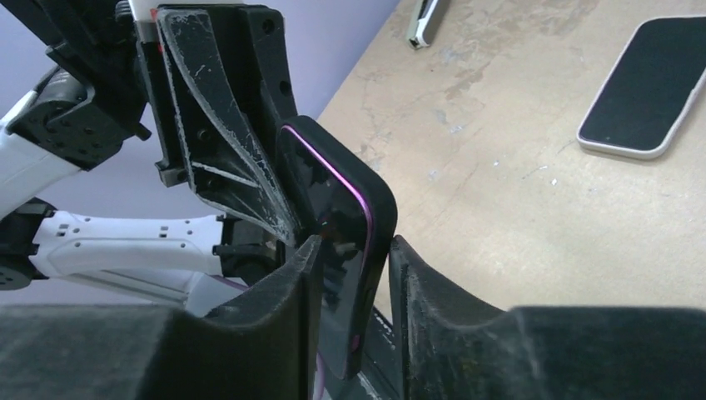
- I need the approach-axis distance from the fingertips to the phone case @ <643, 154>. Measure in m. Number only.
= 0.153
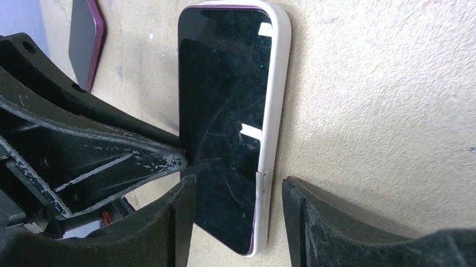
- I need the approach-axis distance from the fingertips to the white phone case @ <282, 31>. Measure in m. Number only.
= 0.036
